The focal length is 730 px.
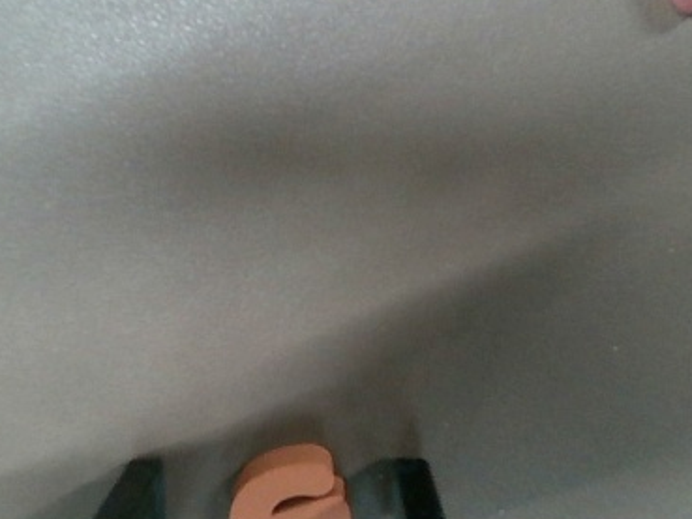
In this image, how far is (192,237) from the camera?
0.454ft

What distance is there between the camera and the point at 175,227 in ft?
0.45

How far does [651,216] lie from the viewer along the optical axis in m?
0.14

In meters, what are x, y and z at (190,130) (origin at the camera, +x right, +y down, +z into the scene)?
(-0.029, -0.024, 0.133)

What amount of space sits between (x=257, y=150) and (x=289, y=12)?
0.03 metres

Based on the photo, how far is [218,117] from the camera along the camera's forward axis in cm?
13.3

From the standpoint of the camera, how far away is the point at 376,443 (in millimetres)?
153

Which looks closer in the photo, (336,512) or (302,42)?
(302,42)

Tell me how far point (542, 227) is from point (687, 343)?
0.133ft

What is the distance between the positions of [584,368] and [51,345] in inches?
4.23

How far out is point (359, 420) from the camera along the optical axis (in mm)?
152

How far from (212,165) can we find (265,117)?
0.044 feet

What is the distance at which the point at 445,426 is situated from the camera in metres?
0.15

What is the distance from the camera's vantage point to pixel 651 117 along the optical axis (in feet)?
0.46

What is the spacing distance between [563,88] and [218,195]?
68 mm

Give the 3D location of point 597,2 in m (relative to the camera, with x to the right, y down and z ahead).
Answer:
(0.046, -0.047, 0.132)

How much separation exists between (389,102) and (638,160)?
50 millimetres

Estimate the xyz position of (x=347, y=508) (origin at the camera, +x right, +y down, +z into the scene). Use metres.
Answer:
(0.000, 0.051, 0.151)

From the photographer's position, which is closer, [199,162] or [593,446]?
[199,162]

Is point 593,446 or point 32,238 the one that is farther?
point 593,446

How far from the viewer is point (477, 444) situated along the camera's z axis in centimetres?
15.5
